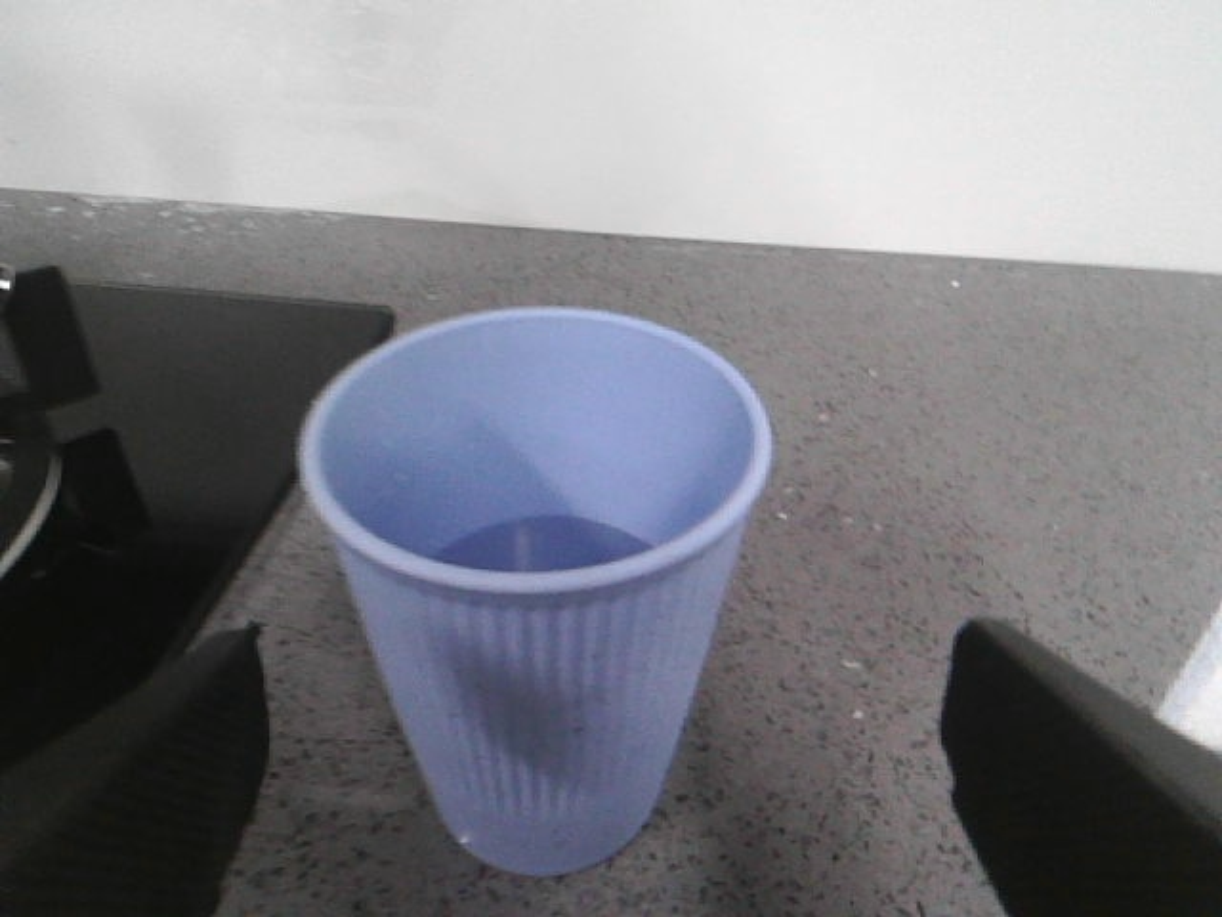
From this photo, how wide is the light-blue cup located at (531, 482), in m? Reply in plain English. The estimated width of the light-blue cup located at (531, 482) is 0.074 m.
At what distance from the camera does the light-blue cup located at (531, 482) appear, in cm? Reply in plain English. In camera coordinates, the light-blue cup located at (531, 482) has a depth of 21.4 cm.
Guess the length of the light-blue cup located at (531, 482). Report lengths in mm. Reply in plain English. The estimate for the length of the light-blue cup located at (531, 482) is 105 mm.
